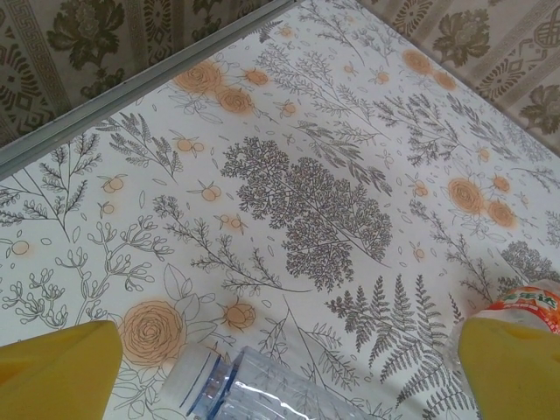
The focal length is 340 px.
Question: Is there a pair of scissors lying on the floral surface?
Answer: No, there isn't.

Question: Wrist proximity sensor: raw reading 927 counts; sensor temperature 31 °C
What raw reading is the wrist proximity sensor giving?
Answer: The wrist proximity sensor reads 927 counts.

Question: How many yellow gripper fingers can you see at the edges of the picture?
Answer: There are two yellow gripper fingers.

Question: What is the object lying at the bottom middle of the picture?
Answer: It is a clear plastic bottle with a white cap.

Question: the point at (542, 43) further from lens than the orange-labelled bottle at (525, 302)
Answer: Yep

